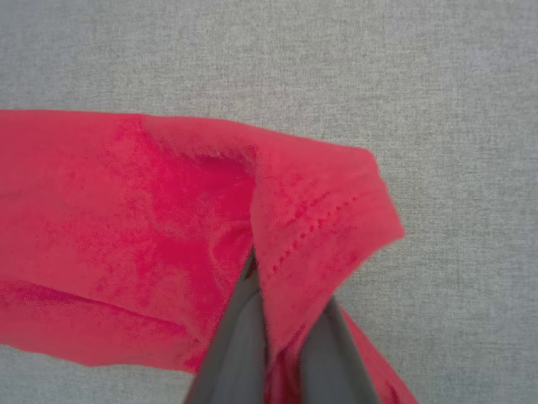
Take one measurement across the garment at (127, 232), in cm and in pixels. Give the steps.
Real size: about 13.8 cm
Edges: (99, 365), (152, 116)
Apparent size = sqrt((152 - 99)^2 + (365 - 116)^2) = 255 px
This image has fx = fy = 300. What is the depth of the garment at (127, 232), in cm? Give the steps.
Depth = focal length * real size / apparent size = 300 * 13.8 / 255 = 16.2 cm
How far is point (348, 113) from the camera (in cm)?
15.0
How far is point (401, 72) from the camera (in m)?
0.149
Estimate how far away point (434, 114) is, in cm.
14.6
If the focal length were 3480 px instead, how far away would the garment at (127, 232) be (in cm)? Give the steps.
Depth = focal length * real size / apparent size = 3480 * 13.8 / 255 = 188.3 cm
